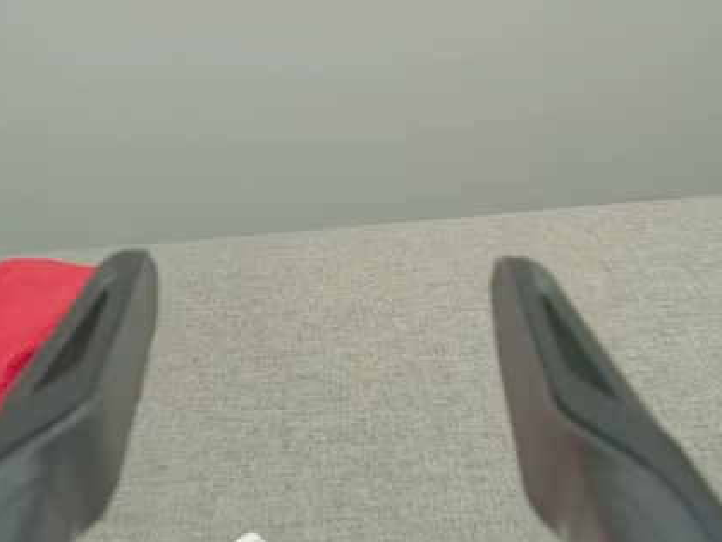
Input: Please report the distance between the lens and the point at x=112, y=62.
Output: 597 millimetres
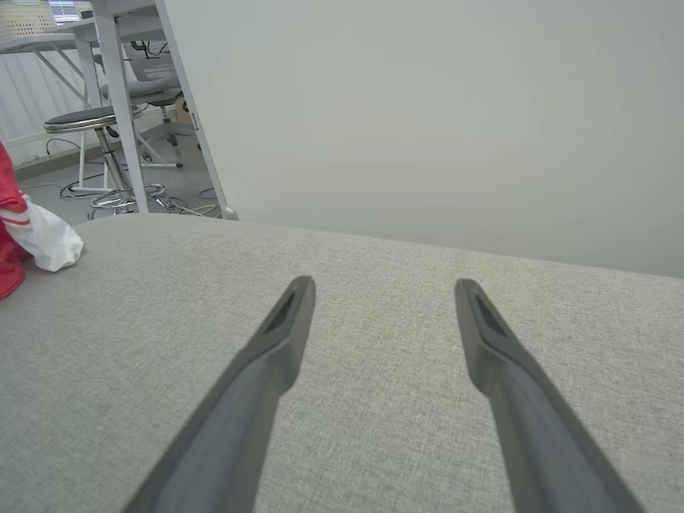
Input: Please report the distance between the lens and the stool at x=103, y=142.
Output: 1419 millimetres
